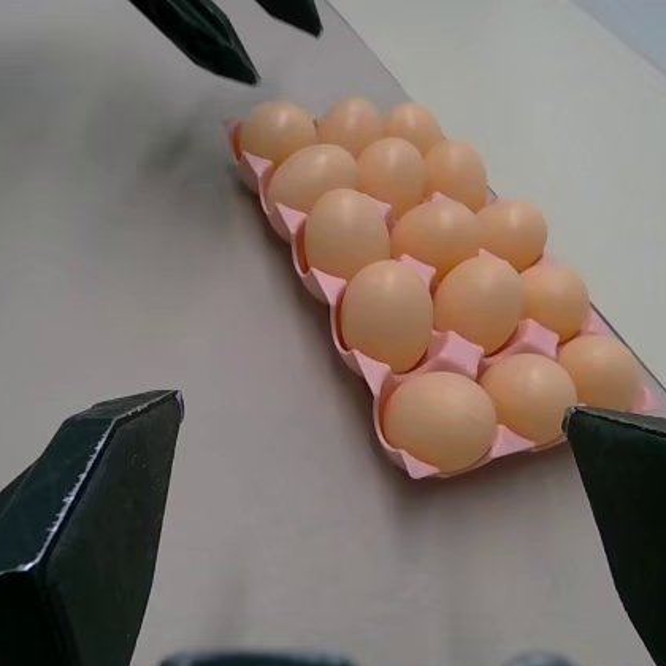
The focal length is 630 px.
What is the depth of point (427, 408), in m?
0.228
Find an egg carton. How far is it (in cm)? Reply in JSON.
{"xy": [451, 352], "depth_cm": 26.0}
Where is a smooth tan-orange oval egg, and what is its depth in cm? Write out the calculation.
Location: (440, 419)
Endpoints: (393, 393), (490, 443)
Size in the image = sqrt((490 - 393)**2 + (443 - 393)**2) = 109 px
Physical size ~ 4.0 cm
Depth = focal length * physical size / size in the image = 630 * 4.0 / 109 = 23.1 cm
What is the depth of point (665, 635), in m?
0.076
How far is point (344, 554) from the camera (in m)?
0.219
